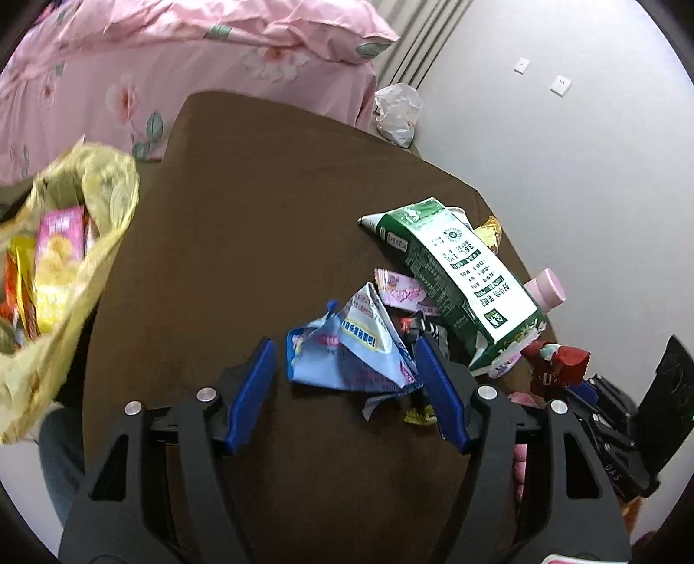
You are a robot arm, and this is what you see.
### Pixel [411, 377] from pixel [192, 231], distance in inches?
6.1

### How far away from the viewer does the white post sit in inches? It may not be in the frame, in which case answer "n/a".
n/a

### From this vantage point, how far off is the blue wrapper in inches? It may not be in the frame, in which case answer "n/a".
4.9

